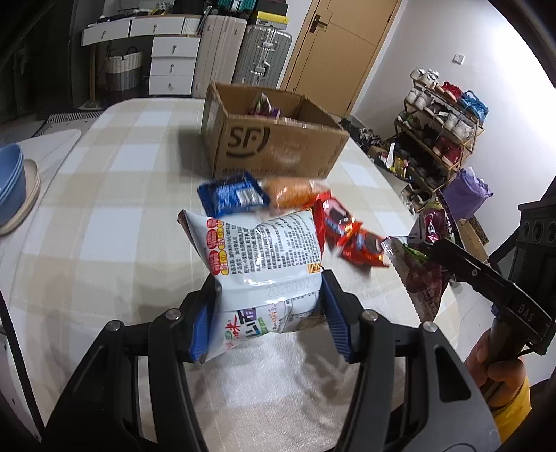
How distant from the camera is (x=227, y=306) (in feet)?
0.283

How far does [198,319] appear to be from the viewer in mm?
73

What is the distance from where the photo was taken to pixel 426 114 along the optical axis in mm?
1909

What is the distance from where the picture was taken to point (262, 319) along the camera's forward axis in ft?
0.299

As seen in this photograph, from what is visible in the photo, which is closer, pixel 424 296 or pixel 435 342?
pixel 435 342

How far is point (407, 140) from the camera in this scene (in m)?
2.360

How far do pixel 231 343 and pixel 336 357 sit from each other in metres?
0.182

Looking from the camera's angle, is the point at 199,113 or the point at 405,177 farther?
the point at 405,177

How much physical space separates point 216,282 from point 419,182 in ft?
9.278

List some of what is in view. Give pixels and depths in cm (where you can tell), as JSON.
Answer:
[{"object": "cardboard box", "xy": [275, 146]}, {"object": "white snack bag", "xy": [264, 254], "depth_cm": 9.7}, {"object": "woven checked cloth", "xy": [104, 209]}]

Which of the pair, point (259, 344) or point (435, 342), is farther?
point (259, 344)

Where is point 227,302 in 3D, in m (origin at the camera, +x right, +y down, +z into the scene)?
(-0.021, 0.033, 0.086)

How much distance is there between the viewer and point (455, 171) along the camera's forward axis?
5.811 ft

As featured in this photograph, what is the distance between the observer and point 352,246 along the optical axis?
0.993 ft

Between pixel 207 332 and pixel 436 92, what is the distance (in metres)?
3.163

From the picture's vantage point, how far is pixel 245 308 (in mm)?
89

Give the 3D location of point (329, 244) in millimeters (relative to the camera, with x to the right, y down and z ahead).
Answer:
(80, 27, 311)
